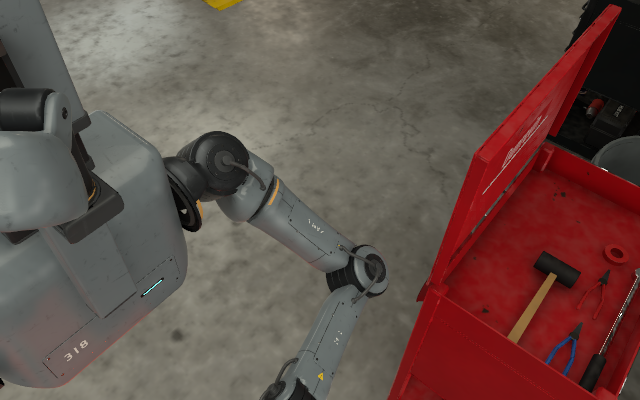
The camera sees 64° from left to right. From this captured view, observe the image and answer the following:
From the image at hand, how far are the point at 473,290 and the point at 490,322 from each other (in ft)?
0.323

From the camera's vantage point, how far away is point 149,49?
365.5cm

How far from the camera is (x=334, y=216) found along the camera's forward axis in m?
2.734

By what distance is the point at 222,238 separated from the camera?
8.588 feet

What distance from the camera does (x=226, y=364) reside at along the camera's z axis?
2.195 metres

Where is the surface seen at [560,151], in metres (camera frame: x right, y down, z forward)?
(0.769, -0.155, 1.644)

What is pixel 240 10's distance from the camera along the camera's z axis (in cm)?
403.1

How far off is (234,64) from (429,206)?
172.4 cm

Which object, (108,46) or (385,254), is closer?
(385,254)

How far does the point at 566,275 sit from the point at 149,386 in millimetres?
1656

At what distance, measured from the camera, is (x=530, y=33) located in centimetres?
395.4

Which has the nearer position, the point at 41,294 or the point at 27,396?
the point at 41,294

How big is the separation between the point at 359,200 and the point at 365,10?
6.520 feet

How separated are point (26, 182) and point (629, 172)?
2309mm

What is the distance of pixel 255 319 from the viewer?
2.334 meters

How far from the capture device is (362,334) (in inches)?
90.71

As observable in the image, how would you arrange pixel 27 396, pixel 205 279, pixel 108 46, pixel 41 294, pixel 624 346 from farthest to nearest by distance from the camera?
pixel 108 46, pixel 205 279, pixel 27 396, pixel 624 346, pixel 41 294

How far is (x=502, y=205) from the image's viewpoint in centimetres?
159.1

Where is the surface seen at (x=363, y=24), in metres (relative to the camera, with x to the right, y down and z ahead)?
(0.335, -1.352, 3.959)

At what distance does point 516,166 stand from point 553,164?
315mm

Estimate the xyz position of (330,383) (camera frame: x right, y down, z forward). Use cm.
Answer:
(1.7, 29.0, 81.2)

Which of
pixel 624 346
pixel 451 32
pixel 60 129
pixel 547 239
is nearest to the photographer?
pixel 60 129

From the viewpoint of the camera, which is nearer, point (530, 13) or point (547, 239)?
point (547, 239)
